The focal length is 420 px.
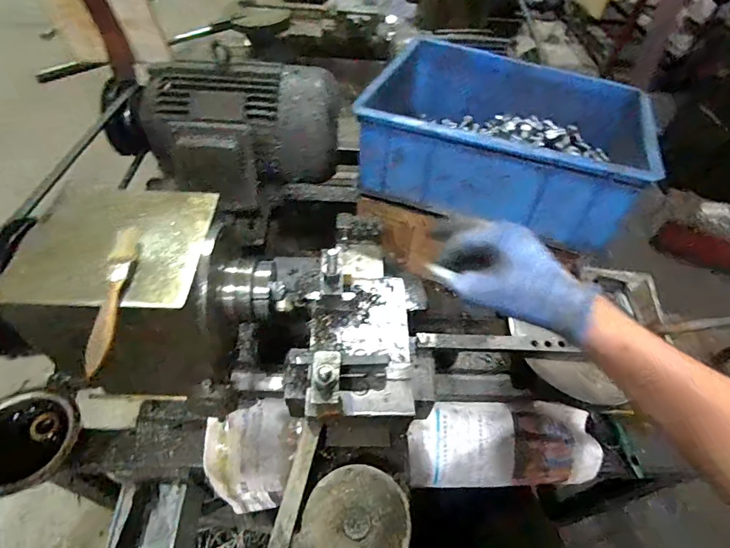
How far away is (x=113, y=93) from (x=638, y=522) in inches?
62.66

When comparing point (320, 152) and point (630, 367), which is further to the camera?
point (320, 152)

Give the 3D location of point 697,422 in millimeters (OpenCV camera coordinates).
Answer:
(233, 104, 293)

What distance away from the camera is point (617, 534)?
1.166m

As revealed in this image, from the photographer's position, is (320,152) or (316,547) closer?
(316,547)

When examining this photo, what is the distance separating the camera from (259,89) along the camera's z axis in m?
0.651

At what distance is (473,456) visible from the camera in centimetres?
57.3

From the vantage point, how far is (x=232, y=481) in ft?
1.948

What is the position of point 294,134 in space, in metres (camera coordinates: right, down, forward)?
(-0.116, -0.228, 0.686)

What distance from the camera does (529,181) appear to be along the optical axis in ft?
1.825

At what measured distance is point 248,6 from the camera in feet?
3.882

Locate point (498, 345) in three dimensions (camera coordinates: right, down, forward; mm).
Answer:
(170, 91, 535)

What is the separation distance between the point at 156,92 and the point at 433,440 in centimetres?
67.3

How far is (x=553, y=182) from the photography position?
545 mm

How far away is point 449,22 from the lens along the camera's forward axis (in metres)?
1.246

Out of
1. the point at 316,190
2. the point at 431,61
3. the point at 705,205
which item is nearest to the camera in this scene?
the point at 431,61

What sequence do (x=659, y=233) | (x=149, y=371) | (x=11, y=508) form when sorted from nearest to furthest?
(x=149, y=371)
(x=11, y=508)
(x=659, y=233)

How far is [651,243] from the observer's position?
221.7 cm

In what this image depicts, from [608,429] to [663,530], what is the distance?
0.812 metres

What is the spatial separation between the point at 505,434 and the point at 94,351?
50.8cm

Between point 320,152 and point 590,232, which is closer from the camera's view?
point 590,232

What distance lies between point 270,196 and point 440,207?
309 mm

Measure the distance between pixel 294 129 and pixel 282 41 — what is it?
2.470ft
